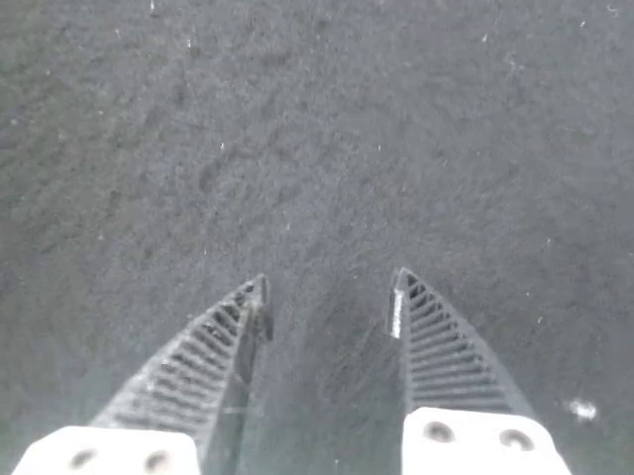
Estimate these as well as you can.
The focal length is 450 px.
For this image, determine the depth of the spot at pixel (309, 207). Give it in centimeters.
16.8 centimeters
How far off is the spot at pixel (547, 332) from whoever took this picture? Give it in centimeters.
16.3 centimeters
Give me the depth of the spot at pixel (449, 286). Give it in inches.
6.5 inches
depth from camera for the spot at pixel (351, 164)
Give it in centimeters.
17.4 centimeters
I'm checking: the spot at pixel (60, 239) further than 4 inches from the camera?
Yes
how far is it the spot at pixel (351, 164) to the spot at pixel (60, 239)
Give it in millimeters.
108 millimeters
